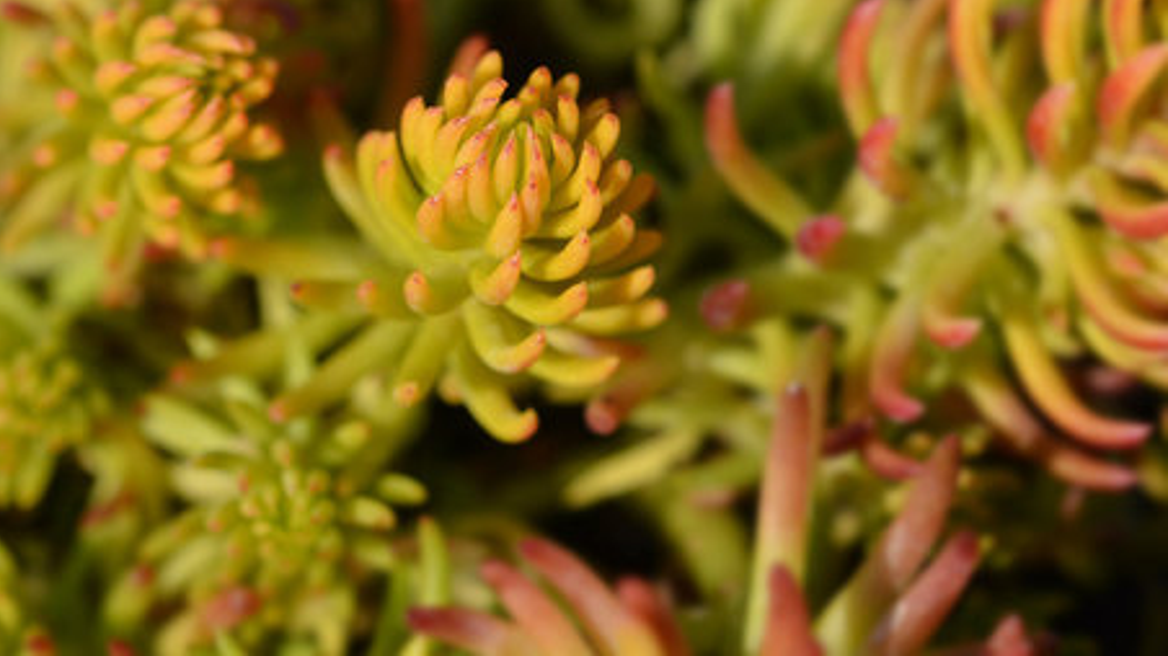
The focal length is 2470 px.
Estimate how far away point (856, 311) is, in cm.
21.4
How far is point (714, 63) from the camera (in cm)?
23.4
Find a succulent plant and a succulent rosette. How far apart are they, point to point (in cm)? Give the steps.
Succulent plant: pixel (487, 246), depth ≈ 18.4 cm
Succulent rosette: pixel (143, 99), depth ≈ 19.1 cm
Gap in the image plane ≈ 2.9 cm
Depth gap = 19.1 - 18.4 = 0.7 cm
Distance = √(gap in the image plane² + depth gap²) = √(2.9² + 0.7²) = 3.0 cm
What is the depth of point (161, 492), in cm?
21.3
